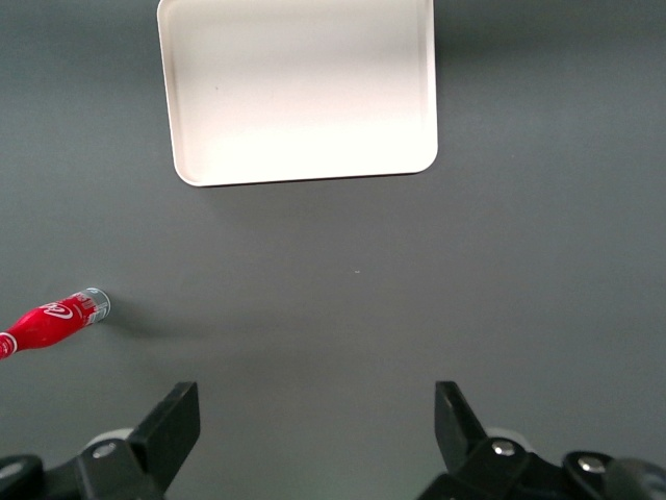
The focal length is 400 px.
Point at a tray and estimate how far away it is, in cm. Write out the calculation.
Pixel: (297, 94)
Opposite edges: (165, 93), (435, 86)
Size in pixels = sqrt((435 - 165)**2 + (93 - 86)**2) = 270 px
Physical size ~ 38.4 cm
Distance from the camera = focal length * physical size / size in pixels = 400 * 38.4 / 270 = 56.9 cm
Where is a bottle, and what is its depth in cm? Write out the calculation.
Pixel: (57, 321)
Opposite edges: (46, 305), (59, 341)
Size in pixels = sqrt((59 - 46)**2 + (341 - 305)**2) = 38 px
Physical size ~ 5.1 cm
Distance from the camera = focal length * physical size / size in pixels = 400 * 5.1 / 38 = 53.7 cm
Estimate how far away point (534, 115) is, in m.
0.57
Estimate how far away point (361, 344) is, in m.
0.62
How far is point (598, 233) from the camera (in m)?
0.60
